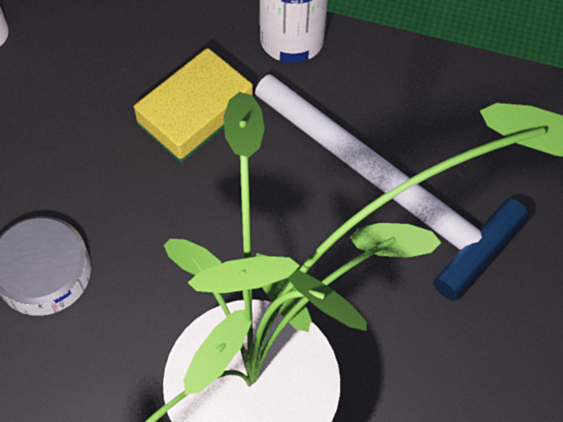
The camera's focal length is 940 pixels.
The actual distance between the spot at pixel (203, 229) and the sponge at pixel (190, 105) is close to 12.3 cm.
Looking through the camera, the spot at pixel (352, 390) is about 81.0 cm away.
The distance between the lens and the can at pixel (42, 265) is 82.2 cm.
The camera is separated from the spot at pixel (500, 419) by 80.1 cm.
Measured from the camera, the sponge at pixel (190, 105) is 90.4 cm away.
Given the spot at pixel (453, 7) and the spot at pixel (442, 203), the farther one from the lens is the spot at pixel (453, 7).
